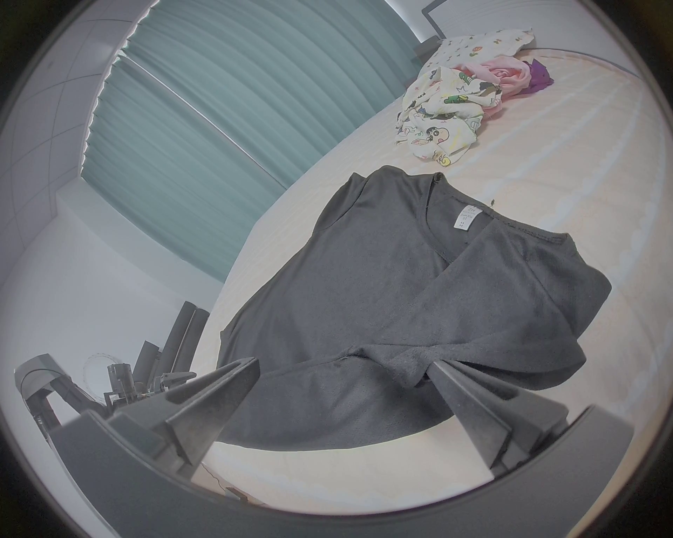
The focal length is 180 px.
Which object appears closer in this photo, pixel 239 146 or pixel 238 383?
pixel 238 383

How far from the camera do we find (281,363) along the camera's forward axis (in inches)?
8.59

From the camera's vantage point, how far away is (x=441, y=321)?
12.4cm

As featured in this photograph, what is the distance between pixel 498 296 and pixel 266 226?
95.7cm

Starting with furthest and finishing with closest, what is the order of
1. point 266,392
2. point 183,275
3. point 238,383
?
point 183,275 > point 266,392 > point 238,383

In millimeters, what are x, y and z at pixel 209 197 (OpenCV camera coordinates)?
(-1286, -733, 1545)

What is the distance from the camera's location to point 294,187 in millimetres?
1059

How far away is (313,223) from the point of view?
1.450 feet

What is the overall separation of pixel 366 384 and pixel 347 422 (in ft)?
0.124

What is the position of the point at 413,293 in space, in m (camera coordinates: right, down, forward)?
(0.071, 0.022, 0.159)

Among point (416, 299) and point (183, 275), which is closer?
point (416, 299)

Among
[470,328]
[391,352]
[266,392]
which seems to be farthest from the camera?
[266,392]

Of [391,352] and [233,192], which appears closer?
[391,352]

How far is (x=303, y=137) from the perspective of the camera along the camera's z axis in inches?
50.71

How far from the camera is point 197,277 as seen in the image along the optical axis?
2031 mm

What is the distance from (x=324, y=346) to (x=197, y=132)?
1.966m

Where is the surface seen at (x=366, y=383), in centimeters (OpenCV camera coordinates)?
(2.5, 9.4, 13.4)

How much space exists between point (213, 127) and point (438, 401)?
1.981m

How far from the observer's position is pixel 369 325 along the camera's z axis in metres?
0.170

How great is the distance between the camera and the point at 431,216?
19.8 cm

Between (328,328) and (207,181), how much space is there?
77.80 inches

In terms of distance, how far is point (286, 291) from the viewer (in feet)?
1.071
